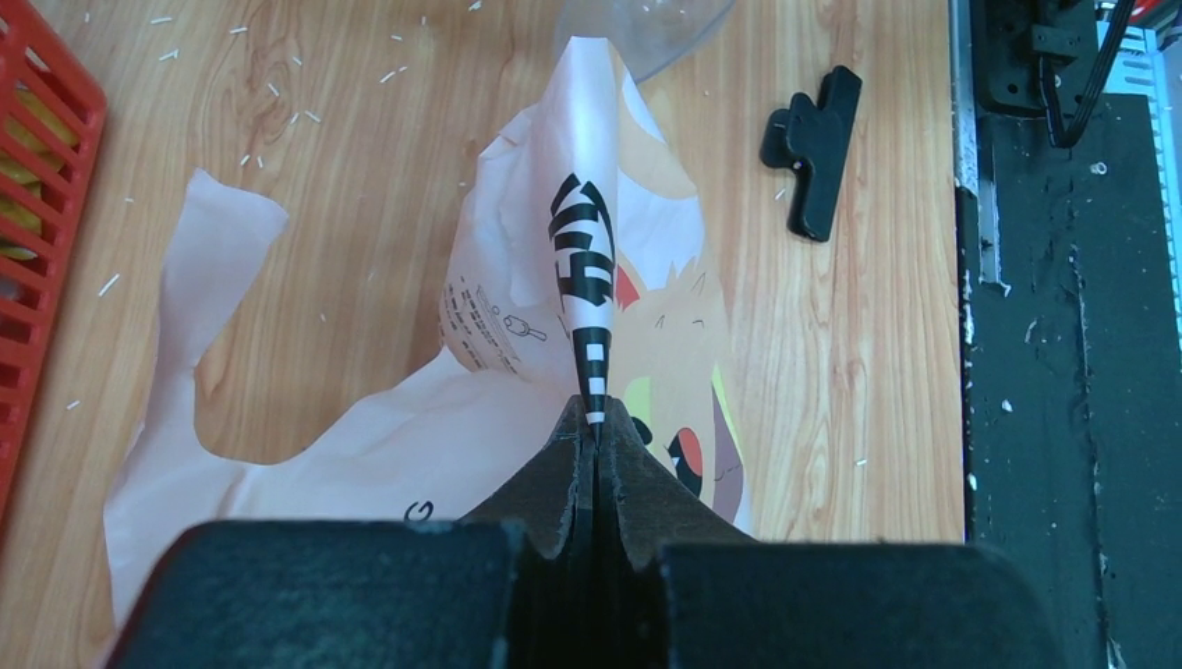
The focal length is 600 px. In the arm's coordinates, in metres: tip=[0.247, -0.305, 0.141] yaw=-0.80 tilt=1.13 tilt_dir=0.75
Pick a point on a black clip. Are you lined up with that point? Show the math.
Black clip: at (806, 135)
Going straight down, the gripper lands at: (596, 410)
Error right in the picture: about 0.111 m
Error up in the picture: about 0.156 m
Picture right, in the arm's axes = (cos(yaw), sin(yaw)) = (cos(-0.80), sin(-0.80)) = (0.697, -0.717)
Picture up, in the arm's axes = (-sin(yaw), cos(yaw)) = (0.717, 0.697)
Move = error right * picture right + error up * picture up = 0.111 * (0.697, -0.717) + 0.156 * (0.717, 0.697) = (0.189, 0.029) m
Target = tip + move = (0.247, -0.305) + (0.189, 0.029) = (0.436, -0.276) m
Distance to move = sqrt(0.189^2 + 0.029^2) = 0.191 m
Lined up (within 0.02 m)? 0.191 >= 0.02, so no
